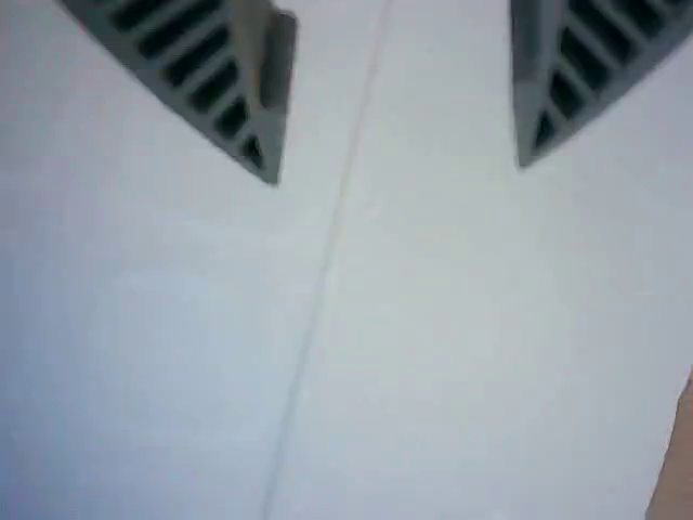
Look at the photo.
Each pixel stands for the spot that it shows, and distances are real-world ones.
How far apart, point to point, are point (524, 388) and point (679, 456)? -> 0.086 meters.
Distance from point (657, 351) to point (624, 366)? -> 0.022 meters.
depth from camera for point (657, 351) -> 0.274 meters.
